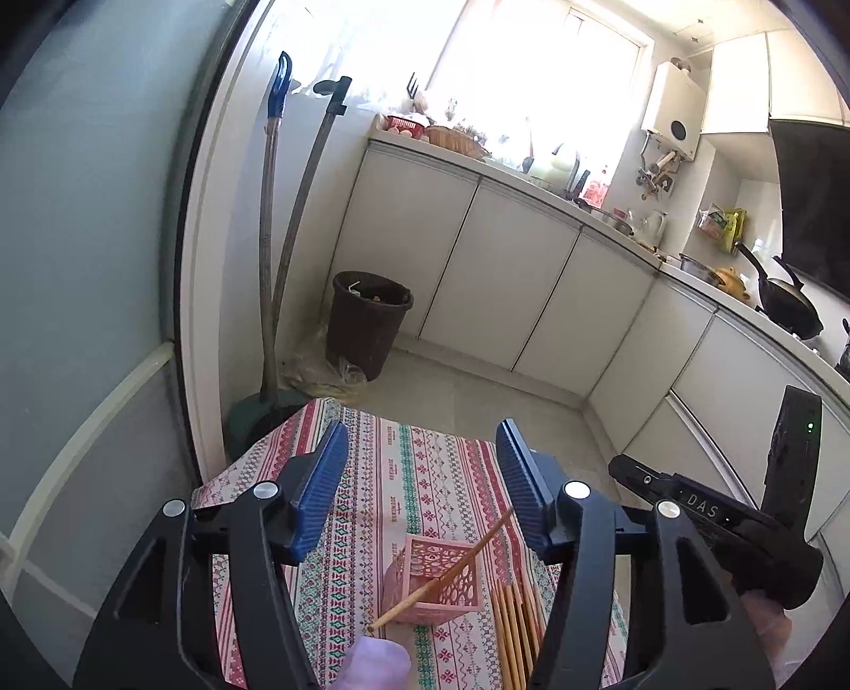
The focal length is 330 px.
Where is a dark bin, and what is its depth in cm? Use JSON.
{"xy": [364, 327], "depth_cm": 94.8}
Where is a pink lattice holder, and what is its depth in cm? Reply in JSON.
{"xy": [423, 559], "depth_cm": 28.4}
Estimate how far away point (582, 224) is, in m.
1.021
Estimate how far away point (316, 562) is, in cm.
30.1
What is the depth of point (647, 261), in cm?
104.6
